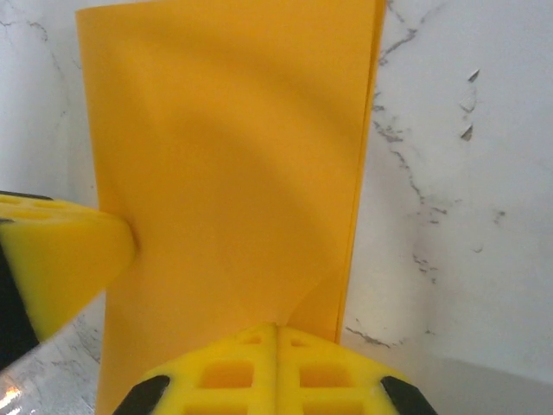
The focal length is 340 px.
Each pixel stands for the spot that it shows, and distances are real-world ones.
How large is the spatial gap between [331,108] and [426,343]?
0.050 m

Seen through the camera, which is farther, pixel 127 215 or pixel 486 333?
pixel 127 215

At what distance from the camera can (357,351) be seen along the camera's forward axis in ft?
0.242

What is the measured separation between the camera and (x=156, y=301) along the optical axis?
0.110 meters

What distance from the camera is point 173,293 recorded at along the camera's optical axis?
4.13 inches

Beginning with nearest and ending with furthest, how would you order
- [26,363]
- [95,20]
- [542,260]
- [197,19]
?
[542,260], [197,19], [95,20], [26,363]

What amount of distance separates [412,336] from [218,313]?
5.2 cm

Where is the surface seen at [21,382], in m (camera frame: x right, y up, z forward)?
(-0.137, -0.092, 0.181)

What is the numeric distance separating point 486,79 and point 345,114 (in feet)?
0.079

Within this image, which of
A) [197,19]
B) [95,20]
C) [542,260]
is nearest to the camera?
[542,260]

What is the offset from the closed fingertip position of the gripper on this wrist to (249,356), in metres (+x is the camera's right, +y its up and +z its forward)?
(-0.006, 0.005, -0.022)

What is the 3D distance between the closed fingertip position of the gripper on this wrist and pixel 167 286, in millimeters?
39

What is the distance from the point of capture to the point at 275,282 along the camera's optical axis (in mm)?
83

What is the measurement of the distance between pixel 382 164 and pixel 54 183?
0.412 ft

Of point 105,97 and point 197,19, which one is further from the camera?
point 105,97

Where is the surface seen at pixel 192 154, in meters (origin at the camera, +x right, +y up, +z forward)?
(-0.022, 0.015, 0.091)

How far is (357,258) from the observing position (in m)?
0.071

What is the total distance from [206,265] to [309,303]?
1.27 inches

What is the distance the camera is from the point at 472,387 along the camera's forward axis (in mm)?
62

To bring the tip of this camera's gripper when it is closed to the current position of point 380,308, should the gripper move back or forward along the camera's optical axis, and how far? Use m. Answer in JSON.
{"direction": "back", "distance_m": 0.024}

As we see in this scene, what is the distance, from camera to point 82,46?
10.9cm

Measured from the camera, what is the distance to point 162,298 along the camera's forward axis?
0.108 m

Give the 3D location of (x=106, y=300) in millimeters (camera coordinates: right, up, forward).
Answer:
(-63, -33, 125)

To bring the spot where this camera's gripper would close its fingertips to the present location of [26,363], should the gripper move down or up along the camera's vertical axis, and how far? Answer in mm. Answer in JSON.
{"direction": "down", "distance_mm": 43}

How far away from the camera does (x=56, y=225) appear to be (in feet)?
0.301

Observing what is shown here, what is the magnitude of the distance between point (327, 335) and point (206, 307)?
38 mm

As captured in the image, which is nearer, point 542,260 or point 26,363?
point 542,260
